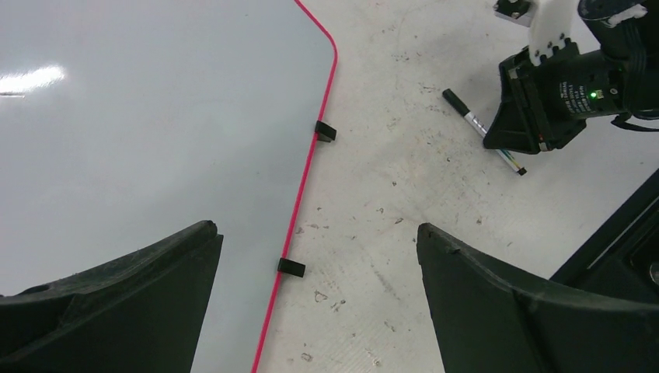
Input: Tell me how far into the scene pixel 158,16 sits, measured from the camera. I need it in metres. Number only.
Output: 0.439
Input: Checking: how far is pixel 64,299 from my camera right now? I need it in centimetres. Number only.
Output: 6.4
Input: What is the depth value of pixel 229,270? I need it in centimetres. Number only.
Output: 35.1
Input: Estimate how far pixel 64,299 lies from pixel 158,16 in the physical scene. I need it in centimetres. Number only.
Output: 48.4
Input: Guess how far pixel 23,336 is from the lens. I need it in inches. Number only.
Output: 2.2
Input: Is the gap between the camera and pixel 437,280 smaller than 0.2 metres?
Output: yes
